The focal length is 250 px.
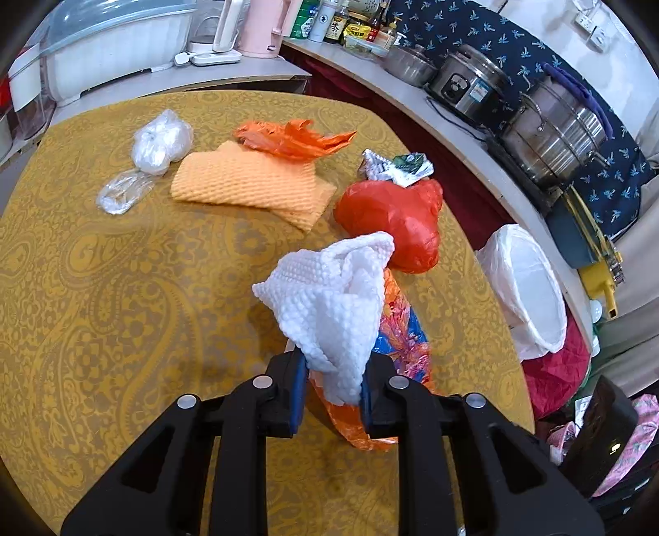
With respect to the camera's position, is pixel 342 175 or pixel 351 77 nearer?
pixel 342 175

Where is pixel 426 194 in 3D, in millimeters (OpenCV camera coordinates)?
(101, -77, 247)

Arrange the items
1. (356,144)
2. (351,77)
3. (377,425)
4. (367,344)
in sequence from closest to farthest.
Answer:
1. (377,425)
2. (367,344)
3. (356,144)
4. (351,77)

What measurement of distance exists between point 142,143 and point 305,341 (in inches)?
9.73

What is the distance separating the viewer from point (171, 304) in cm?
16.3

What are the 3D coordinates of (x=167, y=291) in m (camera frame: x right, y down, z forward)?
(-0.126, 0.019, 0.166)

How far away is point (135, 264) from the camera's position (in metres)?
0.16

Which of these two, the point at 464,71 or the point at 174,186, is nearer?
the point at 174,186

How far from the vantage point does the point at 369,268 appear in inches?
4.58

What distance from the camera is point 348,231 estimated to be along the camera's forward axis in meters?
0.24

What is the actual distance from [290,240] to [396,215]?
96mm

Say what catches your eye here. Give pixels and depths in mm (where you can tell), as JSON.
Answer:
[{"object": "pink kettle", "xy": [263, 27]}, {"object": "rice cooker", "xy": [467, 88], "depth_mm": 572}, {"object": "steel steamer pot", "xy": [555, 136]}, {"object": "table", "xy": [103, 288]}, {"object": "curved counter", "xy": [416, 103], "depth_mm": 549}]

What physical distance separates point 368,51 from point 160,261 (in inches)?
38.07

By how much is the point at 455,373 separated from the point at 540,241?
44.2 centimetres

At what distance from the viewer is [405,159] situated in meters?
0.33

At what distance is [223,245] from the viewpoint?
0.20 meters

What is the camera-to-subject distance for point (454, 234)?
331mm

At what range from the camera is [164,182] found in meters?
0.21
